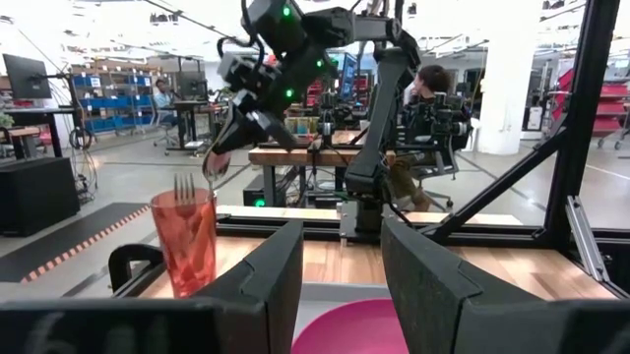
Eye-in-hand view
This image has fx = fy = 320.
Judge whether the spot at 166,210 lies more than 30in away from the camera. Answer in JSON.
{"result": false}
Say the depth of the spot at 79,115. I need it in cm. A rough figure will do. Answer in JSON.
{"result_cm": 367}
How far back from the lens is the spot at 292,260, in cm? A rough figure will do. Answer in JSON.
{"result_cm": 8}
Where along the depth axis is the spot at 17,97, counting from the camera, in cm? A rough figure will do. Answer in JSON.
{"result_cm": 319}
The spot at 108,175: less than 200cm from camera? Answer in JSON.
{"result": false}
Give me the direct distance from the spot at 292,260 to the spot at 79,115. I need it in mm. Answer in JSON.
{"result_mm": 4594}
